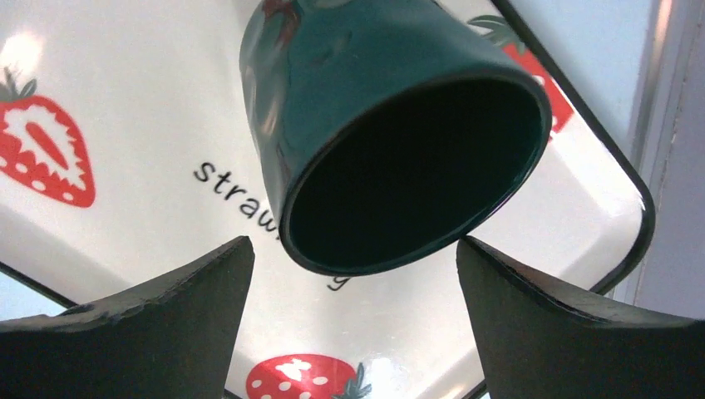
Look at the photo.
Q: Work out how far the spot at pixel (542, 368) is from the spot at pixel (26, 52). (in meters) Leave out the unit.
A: 0.236
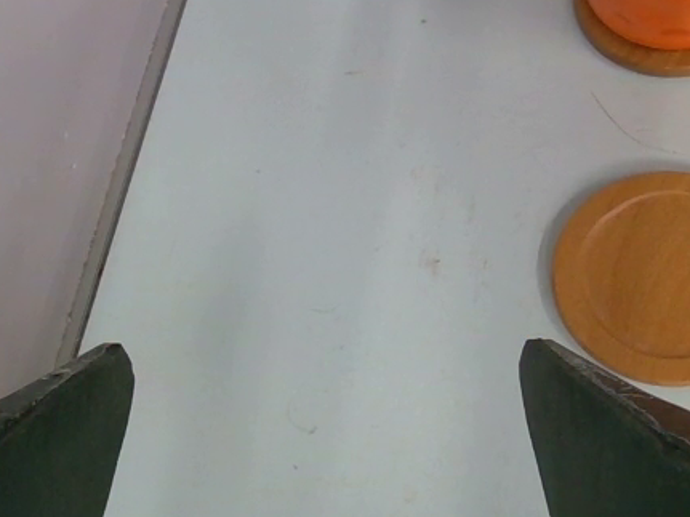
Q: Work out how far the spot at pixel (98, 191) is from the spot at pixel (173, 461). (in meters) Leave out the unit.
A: 0.163
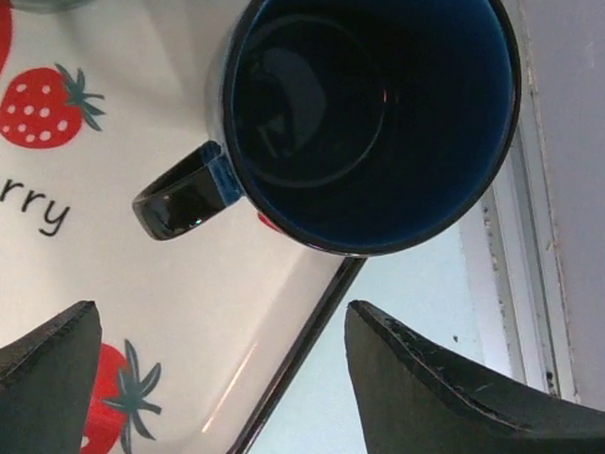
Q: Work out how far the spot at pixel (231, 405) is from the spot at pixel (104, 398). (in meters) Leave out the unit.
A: 0.063
